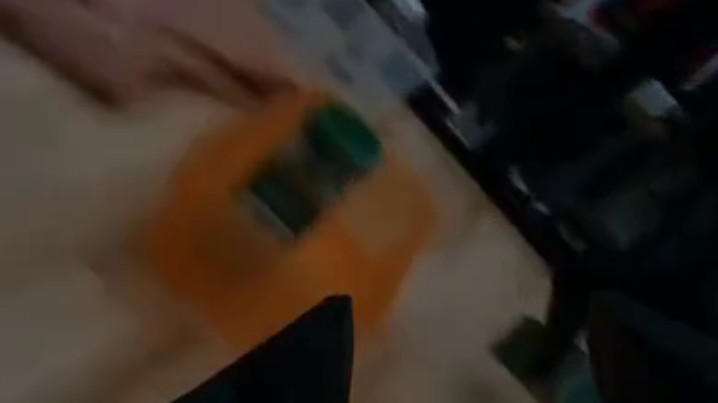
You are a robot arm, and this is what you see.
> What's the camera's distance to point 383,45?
around 64.2 centimeters
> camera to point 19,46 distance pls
around 35.7 centimeters
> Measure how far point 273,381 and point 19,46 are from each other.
around 35.7 centimeters
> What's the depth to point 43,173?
around 31.4 centimeters
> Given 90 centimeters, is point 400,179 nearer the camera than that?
yes
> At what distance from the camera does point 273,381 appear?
around 7.0 centimeters
